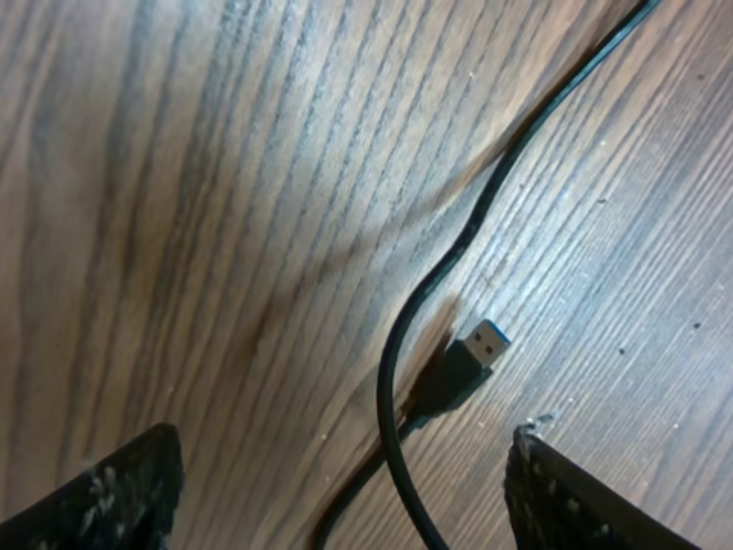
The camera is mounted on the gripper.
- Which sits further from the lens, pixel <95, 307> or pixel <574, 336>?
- Pixel <574, 336>
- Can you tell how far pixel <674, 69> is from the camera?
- 0.174 m
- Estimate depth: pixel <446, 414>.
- 0.198 m
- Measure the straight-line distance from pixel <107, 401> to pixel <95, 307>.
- 0.033 m
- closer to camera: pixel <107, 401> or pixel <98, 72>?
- Pixel <98, 72>
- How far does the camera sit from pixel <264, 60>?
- 0.139 m
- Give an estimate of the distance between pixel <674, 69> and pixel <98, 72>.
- 0.185 m
